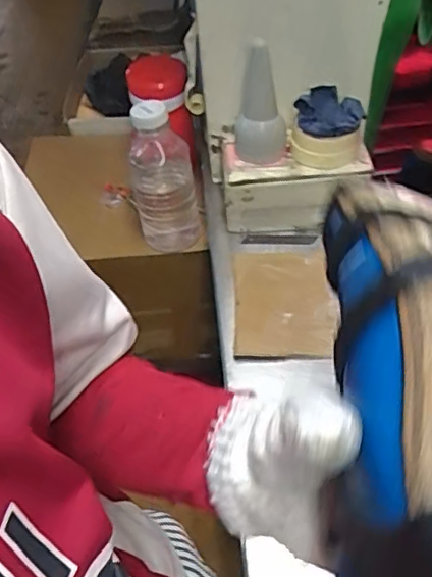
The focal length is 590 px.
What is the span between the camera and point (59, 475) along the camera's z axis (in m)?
0.263

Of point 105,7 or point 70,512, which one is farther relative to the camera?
point 105,7

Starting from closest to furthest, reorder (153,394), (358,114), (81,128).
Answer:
(153,394) < (358,114) < (81,128)

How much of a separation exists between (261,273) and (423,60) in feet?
2.092

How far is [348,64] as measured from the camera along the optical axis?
93.4 centimetres

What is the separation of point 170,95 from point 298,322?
17.00 inches

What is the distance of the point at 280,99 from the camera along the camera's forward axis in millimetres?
790

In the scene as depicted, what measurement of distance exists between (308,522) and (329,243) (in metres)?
0.119

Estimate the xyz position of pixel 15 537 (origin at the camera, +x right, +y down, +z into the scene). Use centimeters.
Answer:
(-8.1, 10.1, 24.0)

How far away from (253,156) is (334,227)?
59.5 cm

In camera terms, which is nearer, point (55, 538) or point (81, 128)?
point (55, 538)

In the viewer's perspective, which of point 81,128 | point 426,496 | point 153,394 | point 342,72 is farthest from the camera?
point 81,128

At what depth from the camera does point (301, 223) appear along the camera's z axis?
79.7cm

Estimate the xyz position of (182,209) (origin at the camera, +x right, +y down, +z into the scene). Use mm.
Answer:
(-51, -122, 913)

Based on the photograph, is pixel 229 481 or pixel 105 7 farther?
pixel 105 7

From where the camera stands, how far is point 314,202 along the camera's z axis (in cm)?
76.7

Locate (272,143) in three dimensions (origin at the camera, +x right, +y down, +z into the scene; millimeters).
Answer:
(75, -191, 775)

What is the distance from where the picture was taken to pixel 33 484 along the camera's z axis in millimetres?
248

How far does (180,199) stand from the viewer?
913mm

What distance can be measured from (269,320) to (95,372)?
0.363m

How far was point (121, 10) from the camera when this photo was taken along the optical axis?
1.278 m

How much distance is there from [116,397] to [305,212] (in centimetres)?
49.0

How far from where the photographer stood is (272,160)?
2.605 ft
